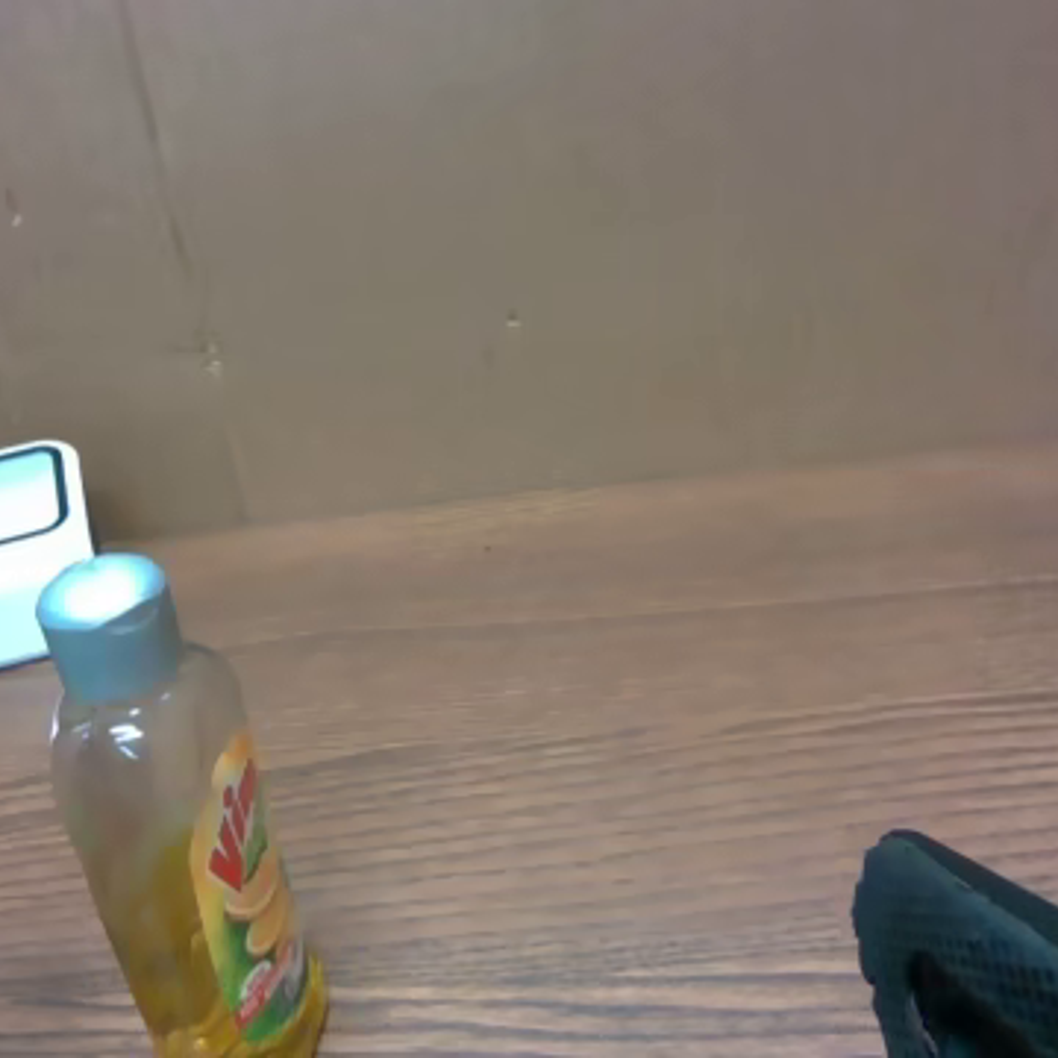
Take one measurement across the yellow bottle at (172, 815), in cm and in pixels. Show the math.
Physical size ~ 4.8 cm
Edges: (75, 844), (261, 789)
Size in the image = sqrt((261 - 75)**2 + (844 - 789)**2) = 194 px
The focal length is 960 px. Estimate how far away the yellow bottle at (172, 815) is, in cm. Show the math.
Depth = focal length * physical size / size in the image = 960 * 4.8 / 194 = 23.8 cm
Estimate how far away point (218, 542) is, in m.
0.646
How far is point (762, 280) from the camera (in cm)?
57.1
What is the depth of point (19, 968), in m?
0.334
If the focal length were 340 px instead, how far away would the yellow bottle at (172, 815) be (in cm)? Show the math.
Depth = focal length * physical size / size in the image = 340 * 4.8 / 194 = 8.4 cm
